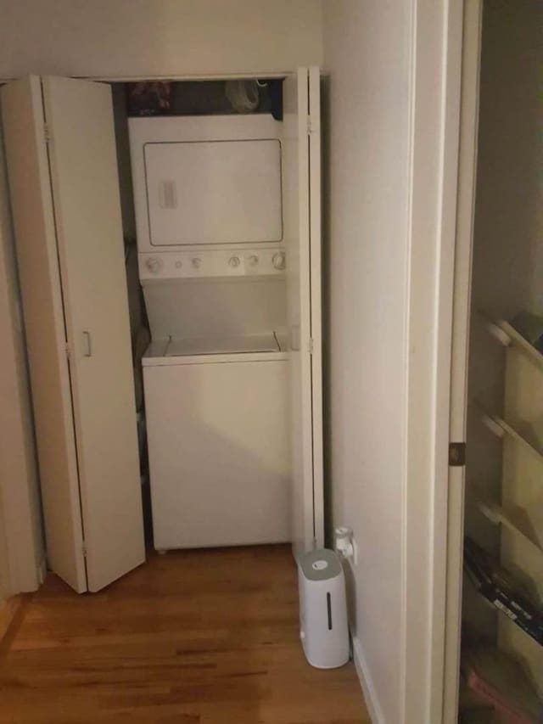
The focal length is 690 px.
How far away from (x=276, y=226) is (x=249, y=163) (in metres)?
0.27

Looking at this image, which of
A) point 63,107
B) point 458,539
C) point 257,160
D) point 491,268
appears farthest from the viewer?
point 257,160

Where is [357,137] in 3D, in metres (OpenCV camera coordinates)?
(0.23, -0.60, 1.87)

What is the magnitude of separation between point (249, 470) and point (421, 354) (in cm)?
157

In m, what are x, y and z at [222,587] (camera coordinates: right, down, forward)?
(-0.19, 0.89, 2.73)

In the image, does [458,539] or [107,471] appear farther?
[107,471]

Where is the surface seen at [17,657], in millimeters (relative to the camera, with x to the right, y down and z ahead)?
(-857, 996, 2338)

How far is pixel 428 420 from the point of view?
1479 millimetres

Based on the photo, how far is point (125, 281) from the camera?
263 centimetres

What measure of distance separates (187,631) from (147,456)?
86 cm

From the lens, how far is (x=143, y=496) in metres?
3.14

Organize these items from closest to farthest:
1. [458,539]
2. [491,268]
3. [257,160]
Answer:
[458,539]
[491,268]
[257,160]

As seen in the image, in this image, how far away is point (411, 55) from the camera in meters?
1.33

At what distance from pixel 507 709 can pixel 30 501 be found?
182 cm

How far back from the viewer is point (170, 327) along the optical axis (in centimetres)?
302

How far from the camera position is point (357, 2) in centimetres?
183

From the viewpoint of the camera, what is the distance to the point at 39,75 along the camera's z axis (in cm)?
237

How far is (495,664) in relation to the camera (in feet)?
6.31

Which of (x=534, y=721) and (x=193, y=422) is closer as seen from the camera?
(x=534, y=721)

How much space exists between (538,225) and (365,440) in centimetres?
74

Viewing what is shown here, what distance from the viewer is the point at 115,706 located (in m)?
2.09

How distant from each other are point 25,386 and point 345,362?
1249mm

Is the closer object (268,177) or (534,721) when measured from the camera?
(534,721)
